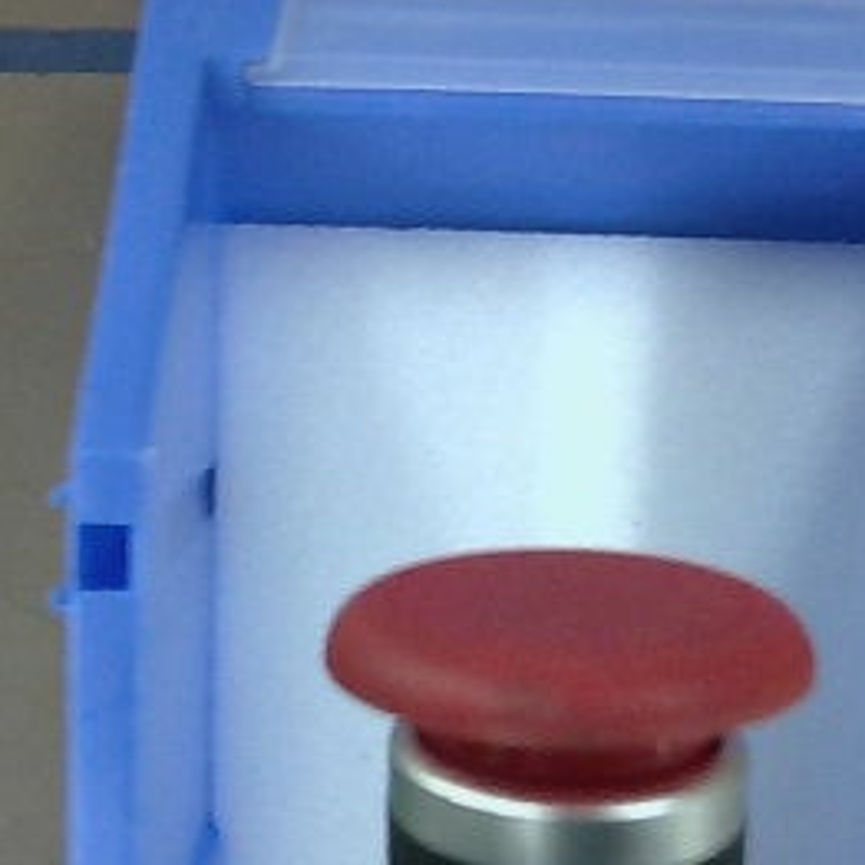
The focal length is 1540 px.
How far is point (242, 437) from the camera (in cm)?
33.8
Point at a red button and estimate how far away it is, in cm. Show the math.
Location: (556, 671)
Edges: (335, 675), (810, 675)
Apparent size = 810 - 335 = 475 px
Actual size ≈ 4.0 cm
Distance = focal length × actual size / apparent size = 1540 × 4.0 / 475 = 13.0 cm
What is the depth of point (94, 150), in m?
0.358
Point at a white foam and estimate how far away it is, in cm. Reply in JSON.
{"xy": [744, 407], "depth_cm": 34.5}
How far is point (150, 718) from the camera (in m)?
0.248
